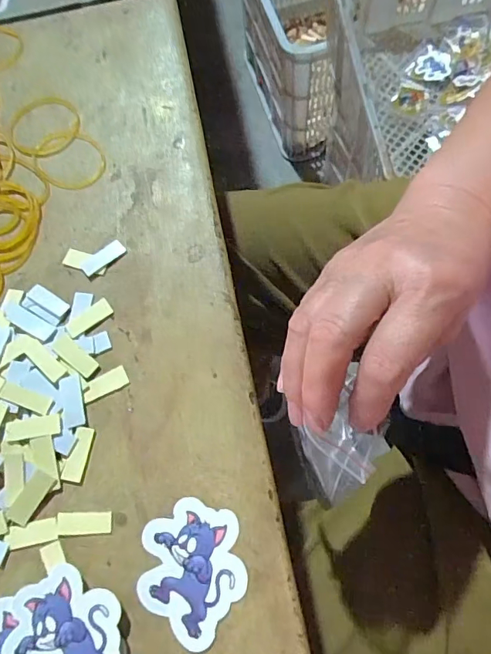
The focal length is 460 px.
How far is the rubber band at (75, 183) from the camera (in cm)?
30.9
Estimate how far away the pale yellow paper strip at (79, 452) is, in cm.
24.7
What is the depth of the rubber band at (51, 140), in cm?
31.6
